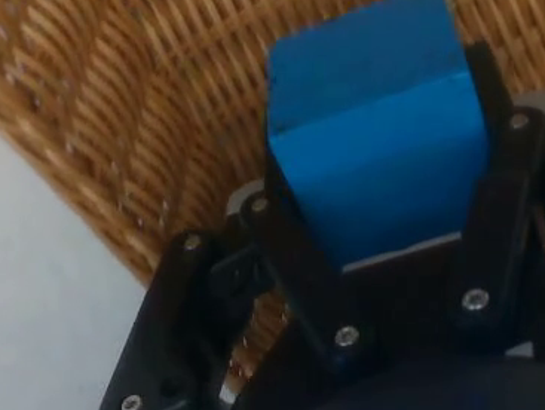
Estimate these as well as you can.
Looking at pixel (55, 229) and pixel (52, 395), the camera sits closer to pixel (55, 229).
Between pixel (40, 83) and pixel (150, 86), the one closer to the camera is pixel (40, 83).
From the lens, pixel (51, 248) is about 36.0 cm away.
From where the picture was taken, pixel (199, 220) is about 29.7 cm away.
